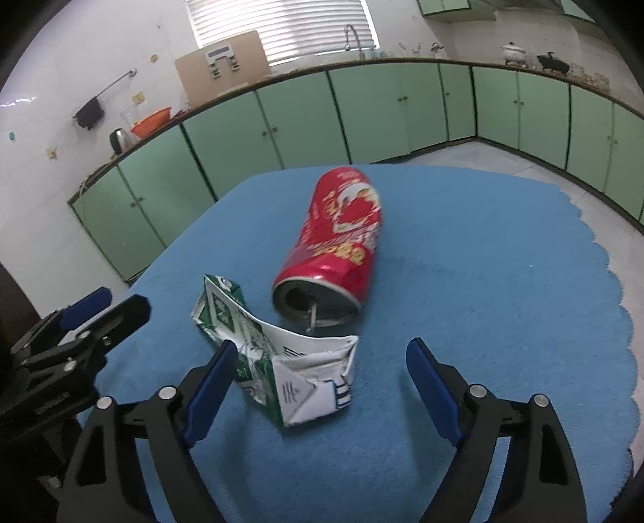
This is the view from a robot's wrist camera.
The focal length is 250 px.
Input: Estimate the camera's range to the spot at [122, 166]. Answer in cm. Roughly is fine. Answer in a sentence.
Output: Along the camera's viewing axis, the spot at [122, 166] is 94 centimeters out.
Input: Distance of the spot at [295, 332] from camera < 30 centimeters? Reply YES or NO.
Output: YES
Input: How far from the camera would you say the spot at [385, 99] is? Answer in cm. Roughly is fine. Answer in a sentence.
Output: The camera sees the spot at [385, 99] at a depth of 126 centimeters.
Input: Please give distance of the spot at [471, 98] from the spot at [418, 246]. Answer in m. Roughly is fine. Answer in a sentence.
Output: The distance separating the spot at [471, 98] and the spot at [418, 246] is roughly 2.30 meters.
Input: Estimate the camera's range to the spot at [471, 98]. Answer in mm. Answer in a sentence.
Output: Relative to the camera, the spot at [471, 98] sits at a depth of 1438 millimeters.
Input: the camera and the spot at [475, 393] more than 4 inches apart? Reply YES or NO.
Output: NO
